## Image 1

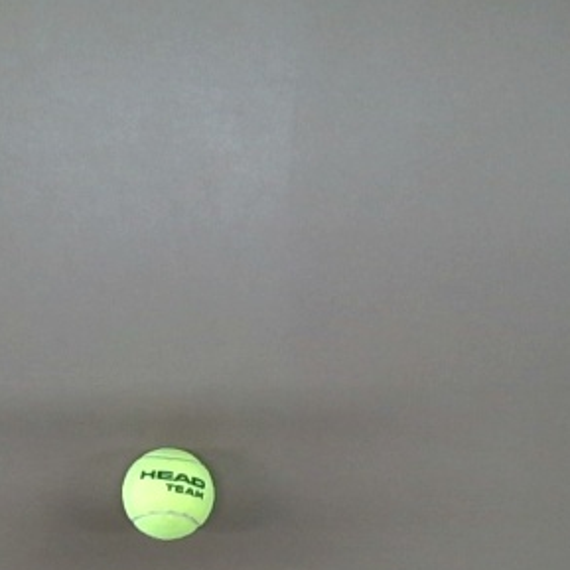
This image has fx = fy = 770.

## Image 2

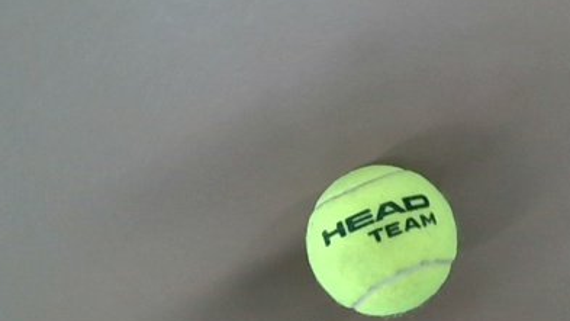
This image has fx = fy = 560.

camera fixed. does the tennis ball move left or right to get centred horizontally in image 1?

Right.

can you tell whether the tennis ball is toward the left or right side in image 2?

Right.

